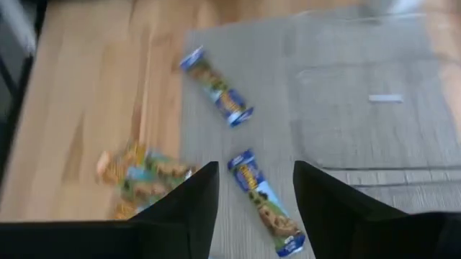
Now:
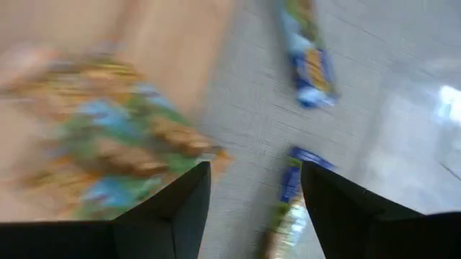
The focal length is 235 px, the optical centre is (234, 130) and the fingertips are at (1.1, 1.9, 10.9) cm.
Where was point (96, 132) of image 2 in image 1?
[132, 182]
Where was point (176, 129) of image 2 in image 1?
[167, 165]
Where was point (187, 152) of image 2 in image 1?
[177, 175]
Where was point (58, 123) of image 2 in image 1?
[117, 184]
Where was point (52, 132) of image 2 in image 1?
[116, 190]
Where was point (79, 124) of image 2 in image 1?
[125, 181]
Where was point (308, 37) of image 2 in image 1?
[219, 89]
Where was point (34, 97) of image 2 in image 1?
[107, 176]
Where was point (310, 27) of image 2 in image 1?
[218, 84]
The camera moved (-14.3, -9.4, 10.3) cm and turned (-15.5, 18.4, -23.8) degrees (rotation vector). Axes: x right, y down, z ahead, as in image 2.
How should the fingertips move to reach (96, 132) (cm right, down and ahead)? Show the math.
Match in image 1: (132, 182)
Lens distortion: small
With the camera's turn undone = (132, 182) rotated by (15.5, -18.4, 23.8) degrees = (23, 49)
Parallax in y = 49 - 132 = -83 px
Pixels from centre = 49 - 130 = -81 px
Depth = (focal length * move down - pixels from centre * move ahead) / parallax = (235 * (-9.4) - (-81) * 10.3) / (-83) = (-2209 - (-834.3)) / (-83) = -1374.7 / (-83) = 16.6 cm
Right of the camera ~ -9.9 cm
Down from the camera ~ 0.2 cm
Offset = (right, down, depth) - fingertips = (-9.9, 0.2, 16.6) - (1.1, 1.9, 10.9) = (-11.0, -1.7, 5.7) cm
Between the fingers? no
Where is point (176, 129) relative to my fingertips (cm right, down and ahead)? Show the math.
Match in image 1: (167, 165)
Lens distortion: small
With the camera's turn undone = (167, 165) rotated by (15.5, -18.4, 23.8) degrees = (78, 49)
Parallax in x = 78 - 176 = -98 px
Pixels from centre = 78 - 234 = -156 px
Depth = (focal length * move right - pixels from centre * move ahead) / parallax = (235 * (-14.3) - (-156) * 10.3) / (-98) = (-3360.5 - (-1606.8)) / (-98) = -1753.7 / (-98) = 17.9 cm
Right of the camera = (x - centre x) * depth / focal length = (176 - 234) * 17.9 / 235 = -4.4 cm
Down from the camera = (y - centre y) * depth / focal length = (129 - 130) * 17.9 / 235 = -0.1 cm
Offset = (right, down, depth) - fingertips = (-4.4, -0.1, 17.9) - (1.1, 1.9, 10.9) = (-5.5, -2.0, 7.0) cm
Between the fingers? no
